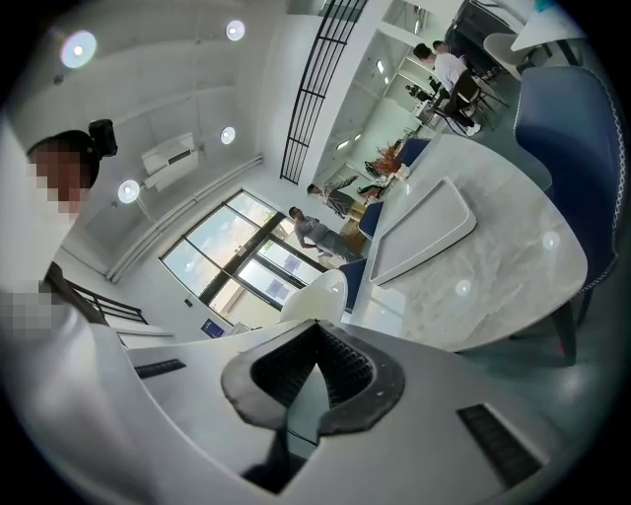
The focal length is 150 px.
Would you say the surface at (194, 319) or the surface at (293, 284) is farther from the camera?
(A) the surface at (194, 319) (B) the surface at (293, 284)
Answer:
(B) the surface at (293, 284)
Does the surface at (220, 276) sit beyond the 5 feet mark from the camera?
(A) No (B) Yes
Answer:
(B) Yes
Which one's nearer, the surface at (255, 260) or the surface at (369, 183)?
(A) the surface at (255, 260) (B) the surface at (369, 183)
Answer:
(A) the surface at (255, 260)
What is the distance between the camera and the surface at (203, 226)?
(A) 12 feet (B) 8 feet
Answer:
(A) 12 feet
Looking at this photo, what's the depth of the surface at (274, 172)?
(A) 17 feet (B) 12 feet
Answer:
(A) 17 feet
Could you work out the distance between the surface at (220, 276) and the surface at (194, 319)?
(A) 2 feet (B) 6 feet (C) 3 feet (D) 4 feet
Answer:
(D) 4 feet
